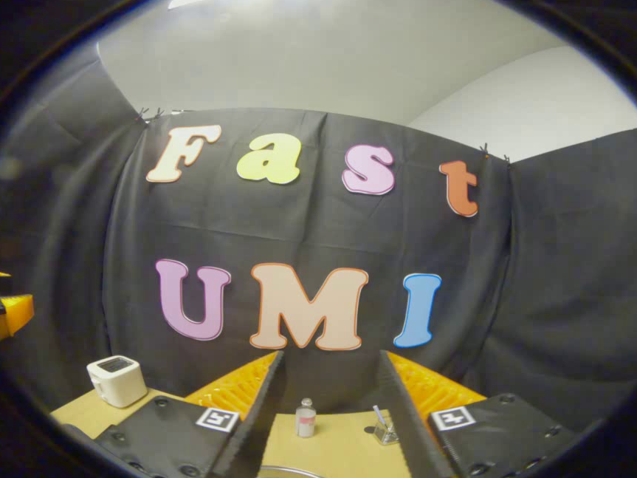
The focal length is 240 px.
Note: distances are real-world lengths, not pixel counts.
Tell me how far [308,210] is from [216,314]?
1.610ft

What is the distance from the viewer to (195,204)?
740 millimetres

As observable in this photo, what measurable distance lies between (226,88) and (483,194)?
6.898 ft

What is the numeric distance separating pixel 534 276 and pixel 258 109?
131.9 cm

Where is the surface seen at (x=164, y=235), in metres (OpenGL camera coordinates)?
(-0.543, 0.025, -0.711)

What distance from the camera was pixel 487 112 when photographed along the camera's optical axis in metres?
1.053

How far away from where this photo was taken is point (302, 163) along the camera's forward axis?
791mm

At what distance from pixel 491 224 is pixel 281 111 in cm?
101.2

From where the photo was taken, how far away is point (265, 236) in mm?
739

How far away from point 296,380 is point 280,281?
39.9 centimetres

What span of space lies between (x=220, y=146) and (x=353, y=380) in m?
1.078

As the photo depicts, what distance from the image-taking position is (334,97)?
180.5cm

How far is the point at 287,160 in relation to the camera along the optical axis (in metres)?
0.788

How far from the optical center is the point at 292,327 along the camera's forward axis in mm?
697

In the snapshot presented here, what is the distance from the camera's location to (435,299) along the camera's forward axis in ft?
2.462

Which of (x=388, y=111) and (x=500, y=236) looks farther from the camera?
(x=388, y=111)

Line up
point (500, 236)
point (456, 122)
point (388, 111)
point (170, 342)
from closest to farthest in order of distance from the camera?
point (170, 342), point (500, 236), point (456, 122), point (388, 111)

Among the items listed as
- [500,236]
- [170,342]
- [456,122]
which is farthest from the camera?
[456,122]

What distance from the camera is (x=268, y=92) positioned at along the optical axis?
1.715 metres

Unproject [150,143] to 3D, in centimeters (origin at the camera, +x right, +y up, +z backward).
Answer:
(-71.7, 47.3, -74.8)

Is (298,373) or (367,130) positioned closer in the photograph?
(298,373)

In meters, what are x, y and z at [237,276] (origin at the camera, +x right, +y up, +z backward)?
(-0.259, -0.132, -0.715)

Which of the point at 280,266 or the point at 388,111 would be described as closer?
the point at 280,266
